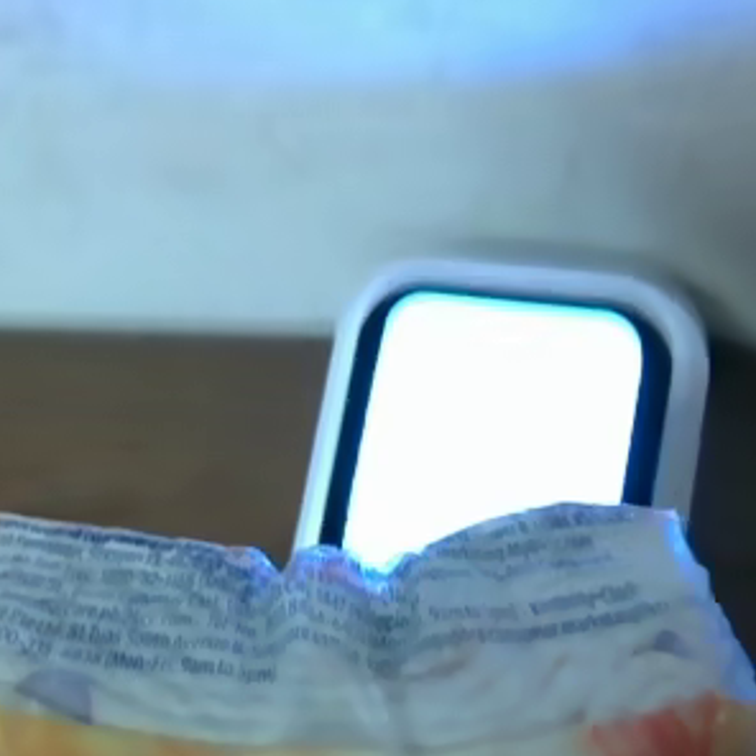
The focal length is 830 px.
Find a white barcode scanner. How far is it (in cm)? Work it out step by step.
Position in the image: (519, 374)
Endpoints: (322, 405), (699, 435)
Span in pixels = sqrt((699 - 322)**2 + (435 - 405)**2) = 378 px
Physical span ~ 8.3 cm
Distance from the camera = focal length * physical span / span in pixels = 830 * 8.3 / 378 = 18.2 cm
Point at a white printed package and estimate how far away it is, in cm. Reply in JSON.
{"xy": [167, 703], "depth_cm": 6.3}
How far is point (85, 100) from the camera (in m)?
0.219
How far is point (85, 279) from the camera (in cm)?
30.3
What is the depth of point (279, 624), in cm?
7.0
